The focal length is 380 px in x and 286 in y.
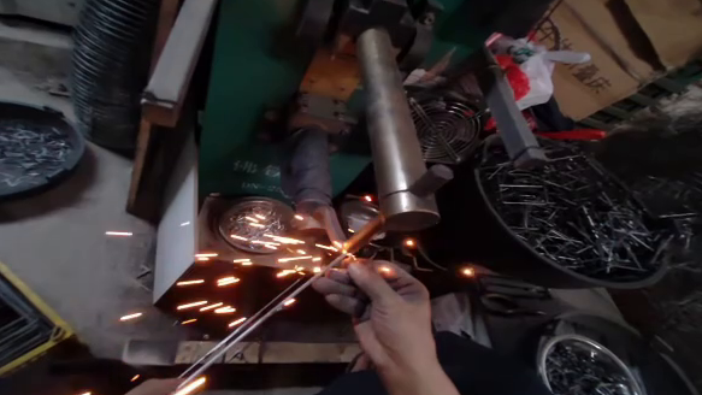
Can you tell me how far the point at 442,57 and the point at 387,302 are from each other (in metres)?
0.453

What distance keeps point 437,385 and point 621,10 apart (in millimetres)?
1104

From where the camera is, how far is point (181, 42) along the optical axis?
1.112ft

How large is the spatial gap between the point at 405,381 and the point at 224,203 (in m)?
0.691

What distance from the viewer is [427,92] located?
1.879 feet

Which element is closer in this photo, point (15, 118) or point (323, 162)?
point (323, 162)

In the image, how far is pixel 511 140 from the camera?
43.7 cm

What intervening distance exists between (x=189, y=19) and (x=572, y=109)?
3.423ft

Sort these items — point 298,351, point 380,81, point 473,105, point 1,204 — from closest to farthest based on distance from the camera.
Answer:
1. point 380,81
2. point 473,105
3. point 298,351
4. point 1,204

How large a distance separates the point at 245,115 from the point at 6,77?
103.8 centimetres

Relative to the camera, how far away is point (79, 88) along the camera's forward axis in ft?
3.039

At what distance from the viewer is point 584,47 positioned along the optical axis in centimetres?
94.8

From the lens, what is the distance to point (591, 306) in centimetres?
85.9

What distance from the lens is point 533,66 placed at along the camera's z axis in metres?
0.664

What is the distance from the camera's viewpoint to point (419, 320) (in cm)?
32.4

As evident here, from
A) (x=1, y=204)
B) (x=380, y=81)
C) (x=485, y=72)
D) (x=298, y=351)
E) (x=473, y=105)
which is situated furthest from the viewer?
(x=1, y=204)

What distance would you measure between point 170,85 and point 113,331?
32.91 inches

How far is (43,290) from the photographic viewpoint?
34.62 inches

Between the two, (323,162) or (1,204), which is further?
(1,204)

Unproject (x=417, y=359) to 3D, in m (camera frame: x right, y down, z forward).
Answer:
(0.054, 0.172, 0.310)

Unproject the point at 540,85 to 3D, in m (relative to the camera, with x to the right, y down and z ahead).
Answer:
(0.343, -0.269, 0.680)

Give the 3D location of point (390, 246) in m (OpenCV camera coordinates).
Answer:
(0.097, 0.158, 0.935)

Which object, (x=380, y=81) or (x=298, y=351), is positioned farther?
(x=298, y=351)
